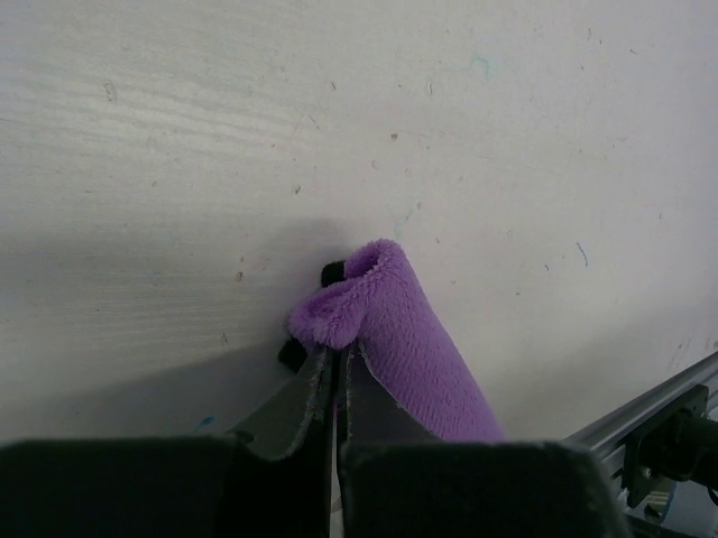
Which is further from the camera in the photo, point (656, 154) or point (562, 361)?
point (656, 154)

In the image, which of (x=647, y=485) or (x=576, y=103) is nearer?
(x=576, y=103)

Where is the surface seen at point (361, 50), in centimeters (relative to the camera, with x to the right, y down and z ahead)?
(-0.2, -8.2, 16.1)

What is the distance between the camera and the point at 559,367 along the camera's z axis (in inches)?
11.42

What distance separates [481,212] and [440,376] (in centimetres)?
9.8

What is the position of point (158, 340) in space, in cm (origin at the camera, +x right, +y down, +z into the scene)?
(-6.2, 2.0, 13.1)

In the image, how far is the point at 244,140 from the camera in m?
0.14

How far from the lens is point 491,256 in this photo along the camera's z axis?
22.8cm

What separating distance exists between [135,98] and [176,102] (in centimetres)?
1.1

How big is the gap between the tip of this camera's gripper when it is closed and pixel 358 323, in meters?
0.01

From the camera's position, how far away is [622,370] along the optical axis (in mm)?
361

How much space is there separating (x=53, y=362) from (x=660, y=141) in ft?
1.35

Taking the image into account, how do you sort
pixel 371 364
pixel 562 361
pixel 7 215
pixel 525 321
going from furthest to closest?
1. pixel 562 361
2. pixel 525 321
3. pixel 371 364
4. pixel 7 215

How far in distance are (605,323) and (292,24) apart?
300 millimetres

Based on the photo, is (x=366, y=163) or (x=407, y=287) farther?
(x=366, y=163)

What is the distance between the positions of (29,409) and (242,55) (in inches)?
4.59

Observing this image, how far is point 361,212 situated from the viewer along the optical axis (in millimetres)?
171

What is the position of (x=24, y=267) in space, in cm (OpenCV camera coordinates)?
(-8.6, -0.1, 10.8)

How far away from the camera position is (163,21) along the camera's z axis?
0.394 feet

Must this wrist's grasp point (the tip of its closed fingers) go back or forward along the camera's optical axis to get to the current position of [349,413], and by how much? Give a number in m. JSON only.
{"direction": "back", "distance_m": 0.064}

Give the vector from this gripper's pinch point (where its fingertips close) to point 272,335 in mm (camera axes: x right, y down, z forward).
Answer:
(-25, -2, 6)

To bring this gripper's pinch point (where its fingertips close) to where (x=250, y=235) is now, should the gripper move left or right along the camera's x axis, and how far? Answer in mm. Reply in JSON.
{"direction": "left", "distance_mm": 30}

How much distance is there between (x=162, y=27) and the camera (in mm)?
120

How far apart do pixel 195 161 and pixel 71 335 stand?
59 millimetres

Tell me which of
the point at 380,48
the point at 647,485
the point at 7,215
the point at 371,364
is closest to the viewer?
the point at 7,215

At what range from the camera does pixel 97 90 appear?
0.370 ft

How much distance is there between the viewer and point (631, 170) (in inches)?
12.57
